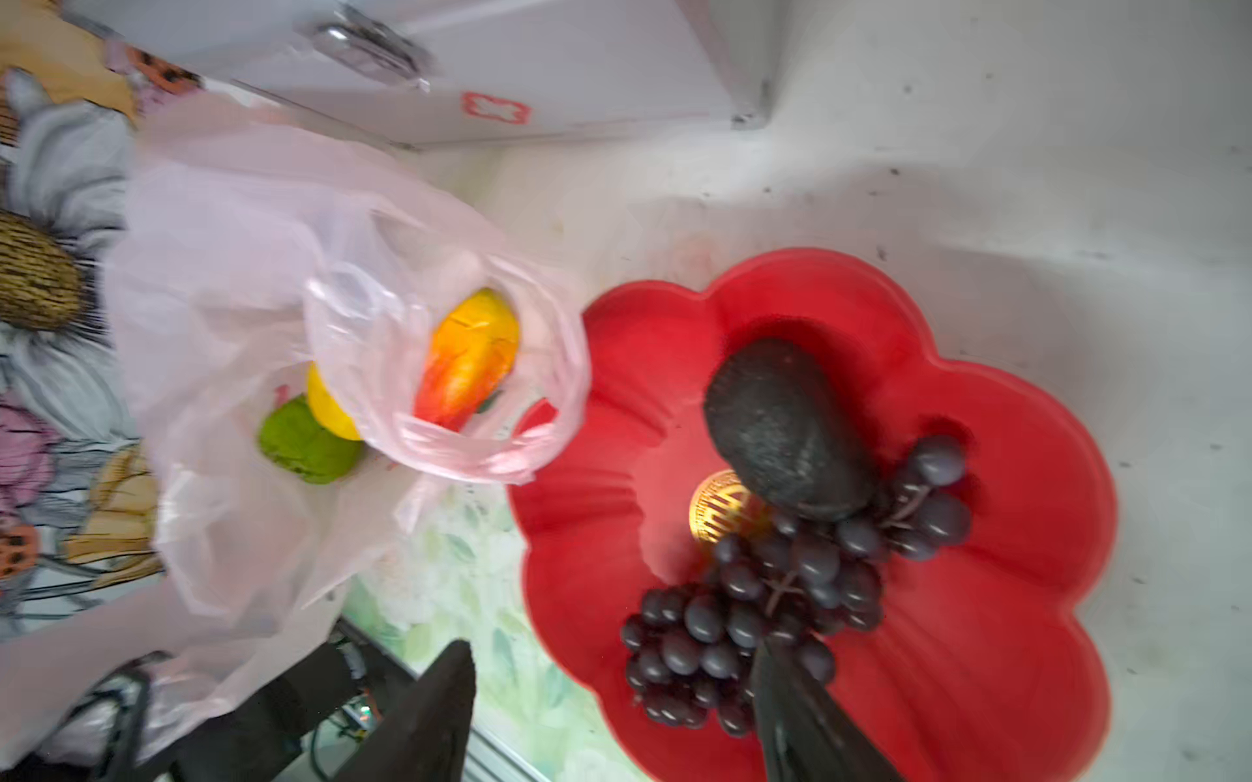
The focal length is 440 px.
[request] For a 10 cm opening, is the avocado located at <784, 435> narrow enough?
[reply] Yes.
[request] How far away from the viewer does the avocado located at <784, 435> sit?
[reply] 16.8 cm.
